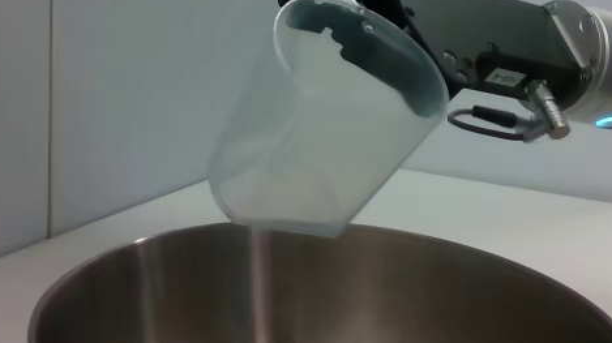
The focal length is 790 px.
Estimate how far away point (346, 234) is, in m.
0.395
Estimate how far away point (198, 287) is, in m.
0.379
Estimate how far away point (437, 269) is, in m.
0.377
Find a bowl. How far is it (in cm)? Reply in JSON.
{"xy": [338, 312], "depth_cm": 38.7}
